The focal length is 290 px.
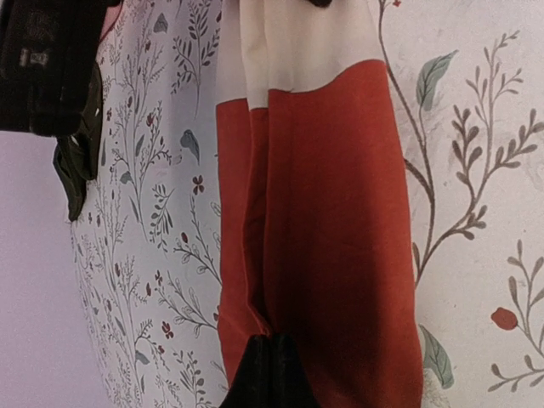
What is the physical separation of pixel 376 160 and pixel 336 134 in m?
0.019

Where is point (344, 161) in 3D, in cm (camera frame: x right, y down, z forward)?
(2.8, -1.4, 10.6)

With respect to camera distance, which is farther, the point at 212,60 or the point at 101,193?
the point at 101,193

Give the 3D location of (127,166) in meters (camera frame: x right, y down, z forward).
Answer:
(-0.133, -0.031, 0.247)

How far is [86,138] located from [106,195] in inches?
3.79

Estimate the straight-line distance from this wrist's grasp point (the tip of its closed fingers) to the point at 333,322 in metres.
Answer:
0.030

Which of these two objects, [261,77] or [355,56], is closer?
[355,56]

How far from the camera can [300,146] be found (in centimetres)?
11.8

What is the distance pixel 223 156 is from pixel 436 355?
0.137 m

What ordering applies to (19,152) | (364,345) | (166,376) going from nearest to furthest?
(364,345)
(166,376)
(19,152)

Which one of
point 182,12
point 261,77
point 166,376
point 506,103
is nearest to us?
point 506,103

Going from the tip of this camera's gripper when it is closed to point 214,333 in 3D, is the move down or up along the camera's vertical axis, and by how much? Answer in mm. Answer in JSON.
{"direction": "down", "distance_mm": 35}

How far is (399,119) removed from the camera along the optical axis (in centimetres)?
10.0

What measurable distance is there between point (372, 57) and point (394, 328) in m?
0.102

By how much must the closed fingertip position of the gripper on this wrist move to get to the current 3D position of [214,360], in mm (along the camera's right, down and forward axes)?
(-38, 58, 82)

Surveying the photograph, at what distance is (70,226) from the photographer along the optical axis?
425 millimetres

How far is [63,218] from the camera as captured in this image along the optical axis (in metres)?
0.418

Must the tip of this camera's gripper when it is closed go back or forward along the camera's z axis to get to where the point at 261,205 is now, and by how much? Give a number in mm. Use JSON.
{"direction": "forward", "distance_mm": 37}

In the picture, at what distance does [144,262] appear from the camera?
23.0 centimetres

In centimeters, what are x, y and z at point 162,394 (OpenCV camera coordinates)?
(-10.9, 20.0, 23.7)

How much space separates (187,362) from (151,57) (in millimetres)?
257

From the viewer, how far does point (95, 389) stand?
0.395 metres

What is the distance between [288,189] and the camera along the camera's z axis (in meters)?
0.121

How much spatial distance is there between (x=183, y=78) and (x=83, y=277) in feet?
1.217

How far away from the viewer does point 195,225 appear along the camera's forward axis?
180mm

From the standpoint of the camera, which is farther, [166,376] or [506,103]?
[166,376]

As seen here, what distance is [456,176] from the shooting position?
8.7 cm
